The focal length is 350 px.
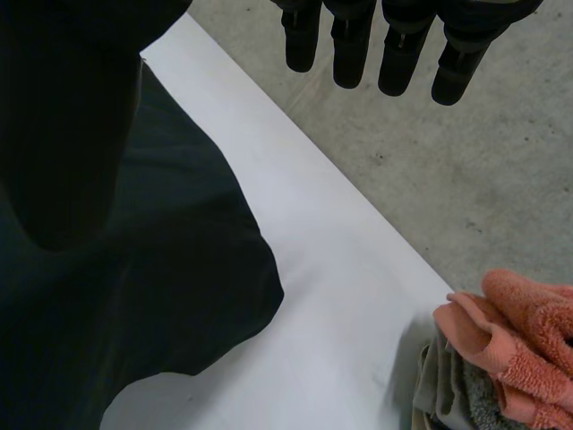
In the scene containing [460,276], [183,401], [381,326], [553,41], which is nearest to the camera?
[183,401]

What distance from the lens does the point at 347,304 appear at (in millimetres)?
397

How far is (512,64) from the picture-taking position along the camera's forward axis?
0.55m

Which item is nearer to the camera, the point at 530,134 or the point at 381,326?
the point at 381,326

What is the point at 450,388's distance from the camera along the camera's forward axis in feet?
0.92

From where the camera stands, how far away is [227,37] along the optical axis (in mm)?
778

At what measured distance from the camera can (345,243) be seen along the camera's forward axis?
50.3 cm

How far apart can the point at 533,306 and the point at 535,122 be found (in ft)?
1.44

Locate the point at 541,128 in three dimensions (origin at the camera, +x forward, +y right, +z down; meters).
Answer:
(0.550, 0.406, -0.132)

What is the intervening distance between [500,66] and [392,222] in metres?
0.32

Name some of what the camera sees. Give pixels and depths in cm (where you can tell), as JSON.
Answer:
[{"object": "grey cloth", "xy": [448, 384], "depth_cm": 28.6}, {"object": "dark garment", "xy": [135, 296]}, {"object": "towels", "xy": [518, 349], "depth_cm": 21.9}]

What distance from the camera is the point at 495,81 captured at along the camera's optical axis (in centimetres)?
56.6

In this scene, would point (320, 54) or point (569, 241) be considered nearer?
point (569, 241)

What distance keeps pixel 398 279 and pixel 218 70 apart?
0.50 m

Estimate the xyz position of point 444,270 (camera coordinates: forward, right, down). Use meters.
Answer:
(0.663, 0.304, 0.110)

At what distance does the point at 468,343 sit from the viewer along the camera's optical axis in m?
0.26

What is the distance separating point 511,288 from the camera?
11.96 inches

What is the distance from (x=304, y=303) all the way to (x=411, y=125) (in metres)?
0.44
